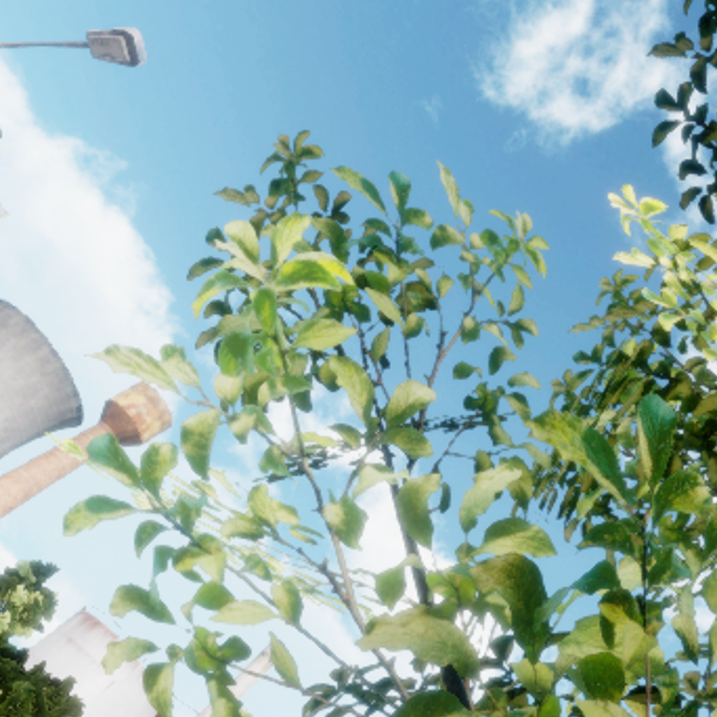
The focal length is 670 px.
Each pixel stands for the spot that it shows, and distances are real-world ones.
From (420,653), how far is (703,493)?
730 millimetres

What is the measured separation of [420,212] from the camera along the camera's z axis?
268 cm

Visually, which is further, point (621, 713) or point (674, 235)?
point (674, 235)

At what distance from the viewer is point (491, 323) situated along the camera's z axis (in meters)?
2.73

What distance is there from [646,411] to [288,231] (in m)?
0.85

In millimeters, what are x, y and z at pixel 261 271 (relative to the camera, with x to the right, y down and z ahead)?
(-209, -189, 1567)

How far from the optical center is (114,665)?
198 cm

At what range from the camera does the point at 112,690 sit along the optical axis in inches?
2490

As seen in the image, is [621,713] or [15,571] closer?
[621,713]

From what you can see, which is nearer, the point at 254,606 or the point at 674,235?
the point at 254,606

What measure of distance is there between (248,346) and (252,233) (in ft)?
0.85

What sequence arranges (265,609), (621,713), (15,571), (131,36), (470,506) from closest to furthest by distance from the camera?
(621,713)
(470,506)
(265,609)
(131,36)
(15,571)

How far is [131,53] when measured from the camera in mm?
10449

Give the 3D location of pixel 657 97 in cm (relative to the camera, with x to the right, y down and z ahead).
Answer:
(163, -140, 356)

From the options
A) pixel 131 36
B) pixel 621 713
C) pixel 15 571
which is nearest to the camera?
pixel 621 713

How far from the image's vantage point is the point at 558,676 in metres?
1.14

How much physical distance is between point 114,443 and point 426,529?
86cm

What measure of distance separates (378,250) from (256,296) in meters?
1.04

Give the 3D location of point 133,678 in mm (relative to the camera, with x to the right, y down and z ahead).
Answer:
(-20962, 30554, 64513)

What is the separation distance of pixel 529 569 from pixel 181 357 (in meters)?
0.99

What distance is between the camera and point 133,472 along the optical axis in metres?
1.82

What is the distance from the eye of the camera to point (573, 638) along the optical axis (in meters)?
1.43

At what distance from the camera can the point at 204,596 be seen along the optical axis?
5.93ft
